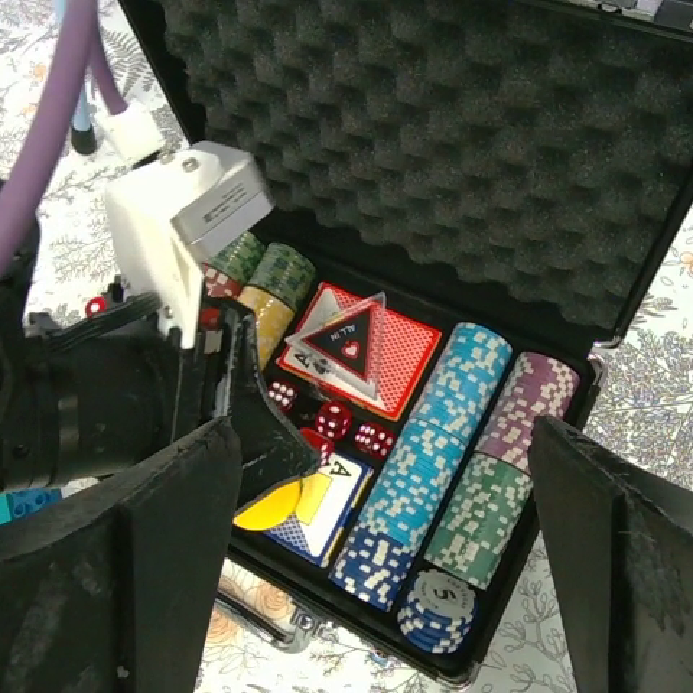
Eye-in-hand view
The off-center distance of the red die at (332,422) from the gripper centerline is 3.4 centimeters to the left.
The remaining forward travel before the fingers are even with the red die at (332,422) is 13.9 centimeters.
